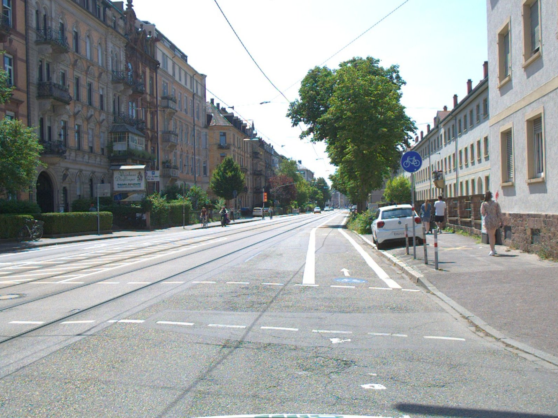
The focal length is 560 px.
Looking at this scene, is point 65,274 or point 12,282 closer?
point 12,282

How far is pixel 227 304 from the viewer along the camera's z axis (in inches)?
359

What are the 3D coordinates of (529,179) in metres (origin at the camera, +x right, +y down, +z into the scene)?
(6.75, -0.76, 15.32)

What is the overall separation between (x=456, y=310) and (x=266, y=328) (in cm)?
332

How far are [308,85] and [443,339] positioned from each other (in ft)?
131

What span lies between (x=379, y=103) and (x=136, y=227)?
1996 centimetres

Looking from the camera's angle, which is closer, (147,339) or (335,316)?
(147,339)

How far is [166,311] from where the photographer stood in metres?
8.44

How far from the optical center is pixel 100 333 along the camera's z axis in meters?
7.08

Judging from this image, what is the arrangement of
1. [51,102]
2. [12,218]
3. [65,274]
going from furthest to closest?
[51,102]
[12,218]
[65,274]

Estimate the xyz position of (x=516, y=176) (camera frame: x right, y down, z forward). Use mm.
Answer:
(6990, -920, 16685)

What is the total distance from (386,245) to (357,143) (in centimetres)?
1703

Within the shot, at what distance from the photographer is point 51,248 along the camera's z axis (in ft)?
78.9

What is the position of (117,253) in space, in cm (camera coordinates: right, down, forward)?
(-606, 158, 2101)

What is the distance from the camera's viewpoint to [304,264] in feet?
49.5

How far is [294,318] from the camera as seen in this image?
26.2ft

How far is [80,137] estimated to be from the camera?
41.7 metres

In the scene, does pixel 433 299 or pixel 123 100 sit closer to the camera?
pixel 433 299

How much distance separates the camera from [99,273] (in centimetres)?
1421

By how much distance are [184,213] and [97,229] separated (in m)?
10.4

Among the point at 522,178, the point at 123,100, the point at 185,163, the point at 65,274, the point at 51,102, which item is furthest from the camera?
the point at 185,163

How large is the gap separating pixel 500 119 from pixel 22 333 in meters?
15.7

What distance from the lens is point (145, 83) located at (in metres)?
59.4
